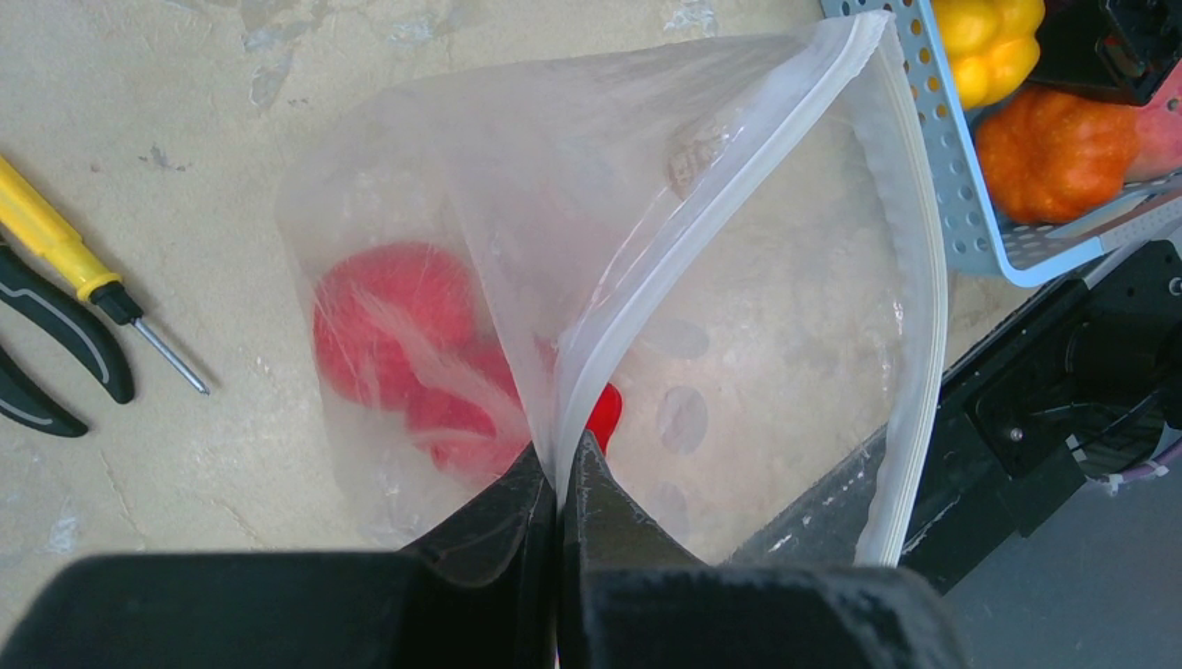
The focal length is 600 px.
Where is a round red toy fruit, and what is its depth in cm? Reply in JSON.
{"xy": [396, 291], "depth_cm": 31.1}
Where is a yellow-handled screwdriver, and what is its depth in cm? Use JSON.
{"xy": [38, 226], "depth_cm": 27.1}
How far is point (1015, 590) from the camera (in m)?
0.425
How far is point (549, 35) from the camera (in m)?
0.332
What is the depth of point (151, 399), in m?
0.300
